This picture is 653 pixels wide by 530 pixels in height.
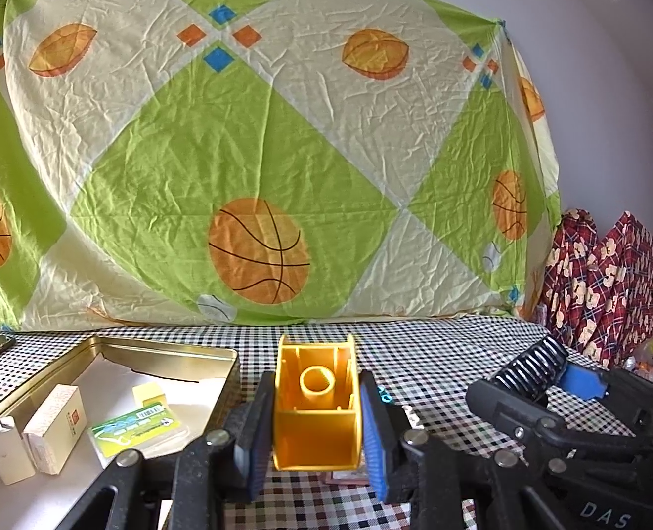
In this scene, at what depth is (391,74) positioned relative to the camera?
46.5 centimetres

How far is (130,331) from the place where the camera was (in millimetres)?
406

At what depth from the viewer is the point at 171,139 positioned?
1.200ft

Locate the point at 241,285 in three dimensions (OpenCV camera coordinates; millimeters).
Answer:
(-125, 29, 437)

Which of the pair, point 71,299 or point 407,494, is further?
point 71,299

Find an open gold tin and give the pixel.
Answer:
[167, 349]

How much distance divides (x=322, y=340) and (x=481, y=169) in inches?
18.61

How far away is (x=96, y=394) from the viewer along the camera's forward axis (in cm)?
22.5

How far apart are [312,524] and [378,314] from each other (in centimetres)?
41.6

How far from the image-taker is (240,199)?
1.371 ft

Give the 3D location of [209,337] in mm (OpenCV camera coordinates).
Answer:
(-176, 107, 423)

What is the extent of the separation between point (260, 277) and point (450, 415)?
0.320 meters

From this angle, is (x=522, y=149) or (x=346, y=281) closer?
(x=346, y=281)

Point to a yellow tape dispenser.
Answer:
(316, 411)

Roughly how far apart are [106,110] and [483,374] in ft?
2.206

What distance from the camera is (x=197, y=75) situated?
362 millimetres

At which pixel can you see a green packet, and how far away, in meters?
[138,426], 0.175 meters

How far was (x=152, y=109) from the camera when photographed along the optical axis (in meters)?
0.347

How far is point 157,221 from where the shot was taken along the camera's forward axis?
38.3 centimetres
